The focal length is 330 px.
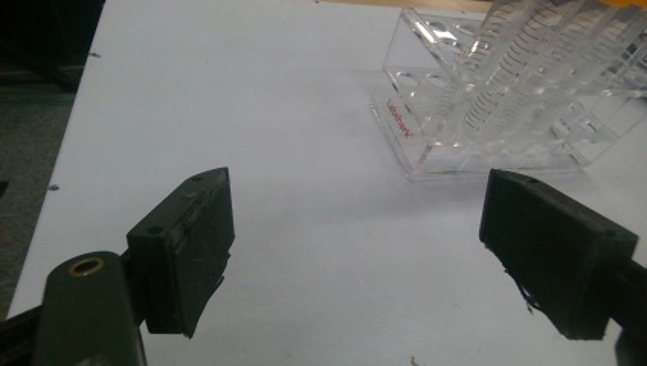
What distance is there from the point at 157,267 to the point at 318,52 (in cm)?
26.8

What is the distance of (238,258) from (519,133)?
0.186 metres

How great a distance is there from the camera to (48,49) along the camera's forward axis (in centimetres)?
100.7

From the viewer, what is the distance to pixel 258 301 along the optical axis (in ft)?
0.474

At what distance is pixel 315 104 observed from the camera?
246 mm

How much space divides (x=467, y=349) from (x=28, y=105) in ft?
4.425

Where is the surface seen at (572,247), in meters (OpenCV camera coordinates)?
(0.054, 0.014, 0.072)

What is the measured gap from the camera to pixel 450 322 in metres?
0.154

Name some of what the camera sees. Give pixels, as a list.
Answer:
- clear plastic rack (496, 98)

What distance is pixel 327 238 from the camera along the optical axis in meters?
0.172

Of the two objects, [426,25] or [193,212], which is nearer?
[193,212]

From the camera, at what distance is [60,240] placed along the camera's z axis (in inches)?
5.76

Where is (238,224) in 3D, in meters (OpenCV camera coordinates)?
(-0.043, 0.021, 0.168)

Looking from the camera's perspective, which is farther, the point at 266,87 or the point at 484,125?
the point at 266,87

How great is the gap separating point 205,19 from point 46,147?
91.9 cm

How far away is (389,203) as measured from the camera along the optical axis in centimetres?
19.5

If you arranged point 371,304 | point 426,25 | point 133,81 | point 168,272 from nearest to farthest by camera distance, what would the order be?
1. point 168,272
2. point 371,304
3. point 426,25
4. point 133,81

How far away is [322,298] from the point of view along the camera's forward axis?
15.1 cm
